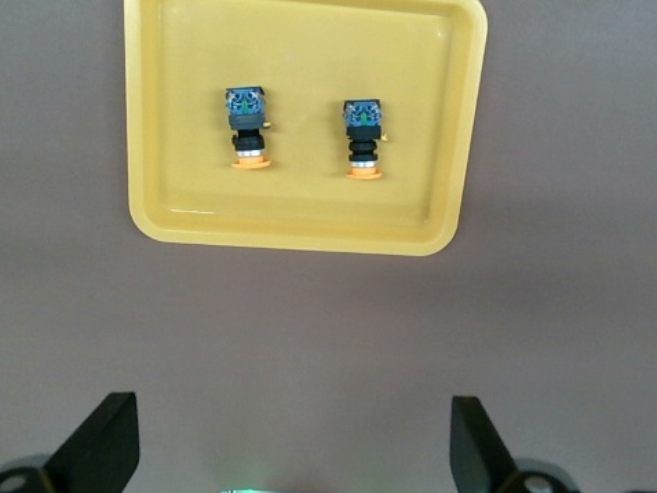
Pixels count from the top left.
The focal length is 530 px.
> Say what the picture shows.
Two small parts with blue, black and orange sections sit in a yellow tray on a grey surface, with black gripper fingers at the bottom edge.
> From where this photo was taken, how far away is the yellow tray located at x=306, y=215?
56.7 centimetres
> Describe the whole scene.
A shallow yellow tray with rounded corners lies on a plain grey surface, partly cut off by the top of the photo. Inside it are two similar small parts, side by side, each with a patterned blue end, a black middle and an orange end. Two black gripper fingers reach in from the bottom left and bottom right, and a bit of something teal shows at the bottom edge between them.
> The spot at pixel x=149, y=306 is further than the spot at pixel x=72, y=54 by how much?
9.2 centimetres
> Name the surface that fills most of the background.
A plain grey surface.
